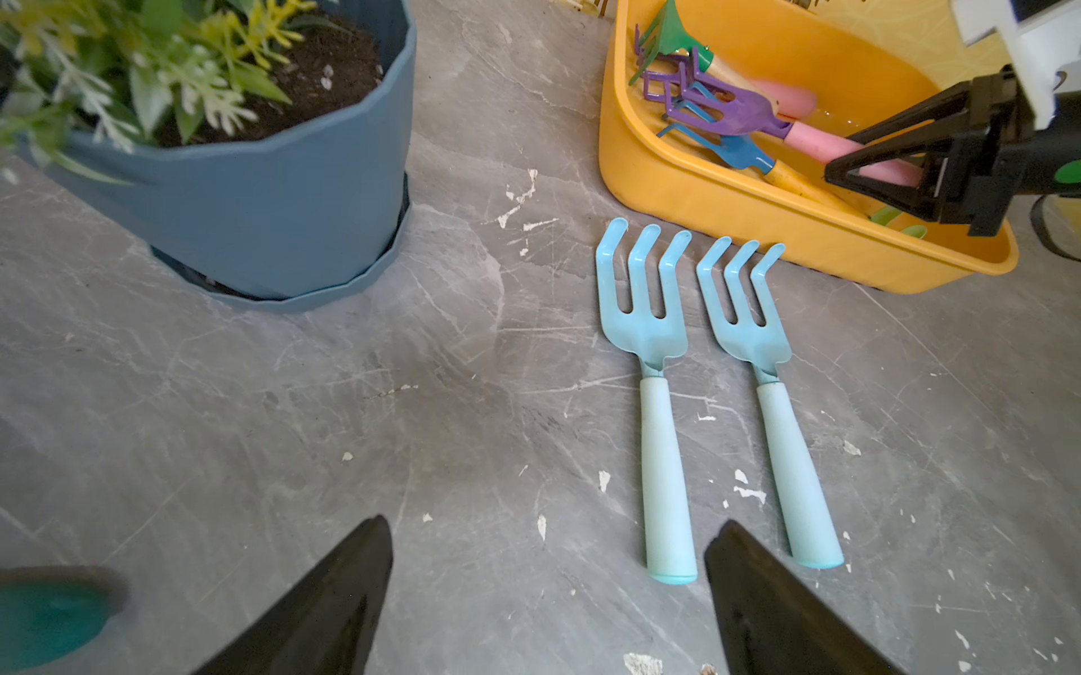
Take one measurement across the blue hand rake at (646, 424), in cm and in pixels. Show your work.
Real span ≈ 20.0 cm
Edges: (643, 230), (649, 573)
Span in the image = √((649 - 643)² + (573 - 230)²) = 343 px
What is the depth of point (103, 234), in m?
0.198
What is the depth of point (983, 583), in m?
0.261
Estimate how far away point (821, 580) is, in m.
0.232
